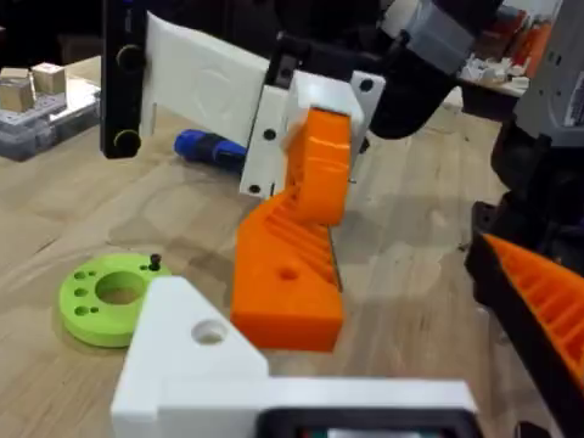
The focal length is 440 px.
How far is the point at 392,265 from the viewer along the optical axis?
1.506 feet

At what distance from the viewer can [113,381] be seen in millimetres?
297

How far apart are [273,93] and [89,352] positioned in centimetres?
22.5

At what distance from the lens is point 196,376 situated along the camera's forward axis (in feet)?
0.235

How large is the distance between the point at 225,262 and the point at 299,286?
316 millimetres

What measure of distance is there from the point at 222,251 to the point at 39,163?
0.803ft

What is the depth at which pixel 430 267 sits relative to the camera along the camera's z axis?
0.470m

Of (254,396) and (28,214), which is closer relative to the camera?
(254,396)

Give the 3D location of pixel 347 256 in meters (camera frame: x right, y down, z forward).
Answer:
(0.056, 0.038, 0.458)

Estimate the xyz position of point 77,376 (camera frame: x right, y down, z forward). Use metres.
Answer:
(-0.147, 0.108, 0.293)

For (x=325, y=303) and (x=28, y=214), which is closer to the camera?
(x=325, y=303)

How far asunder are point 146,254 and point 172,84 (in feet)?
0.606

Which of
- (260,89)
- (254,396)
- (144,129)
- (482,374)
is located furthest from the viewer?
(482,374)

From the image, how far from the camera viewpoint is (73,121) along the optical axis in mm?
547

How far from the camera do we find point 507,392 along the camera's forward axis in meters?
0.358

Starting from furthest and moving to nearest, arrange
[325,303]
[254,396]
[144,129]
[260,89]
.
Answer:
[144,129] → [260,89] → [325,303] → [254,396]

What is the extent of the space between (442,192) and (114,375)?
471 mm

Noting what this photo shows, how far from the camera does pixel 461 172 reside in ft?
2.223

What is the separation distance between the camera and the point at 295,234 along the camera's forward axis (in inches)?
5.04

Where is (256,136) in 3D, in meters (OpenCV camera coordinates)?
(-0.021, -0.047, 0.253)

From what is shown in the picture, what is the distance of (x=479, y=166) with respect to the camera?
70.7cm

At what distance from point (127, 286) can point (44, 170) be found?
0.212 m

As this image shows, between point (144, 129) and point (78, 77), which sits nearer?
point (144, 129)
